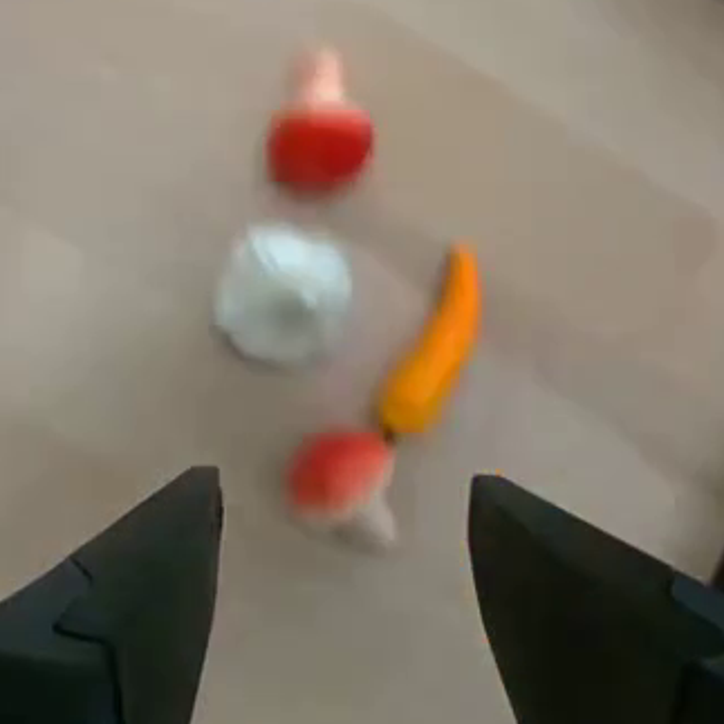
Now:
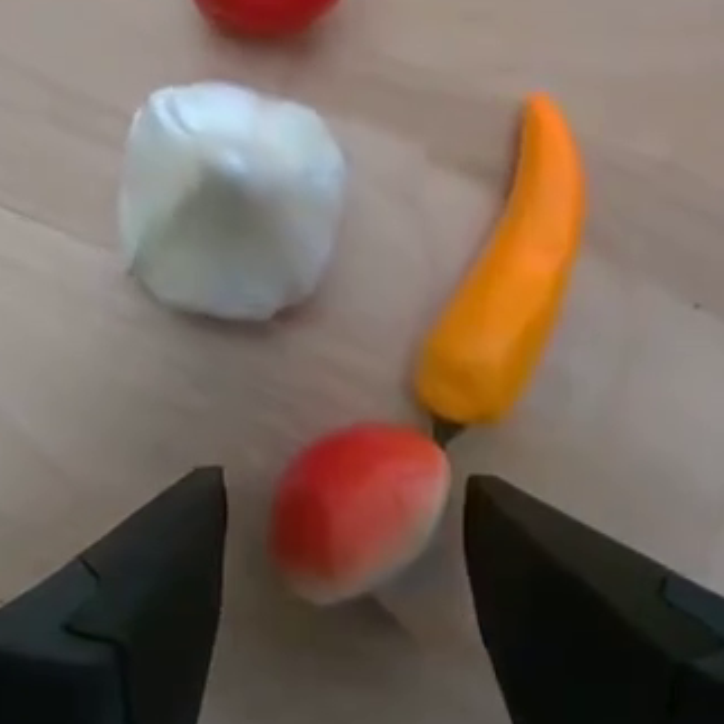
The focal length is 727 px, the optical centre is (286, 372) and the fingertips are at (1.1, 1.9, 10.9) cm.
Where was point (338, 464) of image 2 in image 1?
[333, 450]
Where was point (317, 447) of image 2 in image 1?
[319, 440]
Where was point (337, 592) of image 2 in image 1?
[329, 520]
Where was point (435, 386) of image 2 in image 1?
[389, 411]
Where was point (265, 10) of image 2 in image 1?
[314, 179]
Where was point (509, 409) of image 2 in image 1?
[428, 427]
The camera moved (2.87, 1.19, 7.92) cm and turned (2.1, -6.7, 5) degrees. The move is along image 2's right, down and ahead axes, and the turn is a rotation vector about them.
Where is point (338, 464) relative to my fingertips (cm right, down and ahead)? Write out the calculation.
Same point in image 1: (333, 450)
Lens distortion: small
Without the rotation = (333, 450) rotated by (-2.1, 6.7, -5) degrees = (428, 470)
Disparity in x = 428 - 338 = 90 px
Pixels from centre = 428 - 286 = 142 px
Depth = (focal length * move right - pixels from centre * move ahead) / disparity = (727 * 2.87 - 142 * 7.92) / 90 = (2086.49 - 1124.64) / 90 = 961.85 / 90 = 10.7 cm
Right of the camera = (x - centre x) * depth / focal length = (338 - 286) * 10.7 / 727 = 0.8 cm
Down from the camera = (y - centre y) * depth / focal length = (464 - 372) * 10.7 / 727 = 1.4 cm
From the fingertips = (right, down, depth) - fingertips = (0.8, 1.4, 10.7) - (1.1, 1.9, 10.9) = (-0.3, -0.5, -0.2) cm
Between the fingers? yes
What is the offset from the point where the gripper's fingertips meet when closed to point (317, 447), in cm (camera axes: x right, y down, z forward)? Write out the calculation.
Same point in image 1: (319, 440)
Lens distortion: small
Without the rotation = (319, 440) rotated by (-2.1, 6.7, -5) degrees = (412, 461)
Disparity in x = 412 - 317 = 95 px
Pixels from centre = 412 - 286 = 126 px
Depth = (focal length * move right - pixels from centre * move ahead) / disparity = (727 * 2.87 - 126 * 7.92) / 95 = (2086.49 - 997.92) / 95 = 1088.57 / 95 = 11.5 cm
Right of the camera = (x - centre x) * depth / focal length = (317 - 286) * 11.5 / 727 = 0.5 cm
Down from the camera = (y - centre y) * depth / focal length = (447 - 372) * 11.5 / 727 = 1.2 cm
From the fingertips = (right, down, depth) - fingertips = (0.5, 1.2, 11.5) - (1.1, 1.9, 10.9) = (-0.6, -0.7, 0.6) cm
Between the fingers? maybe
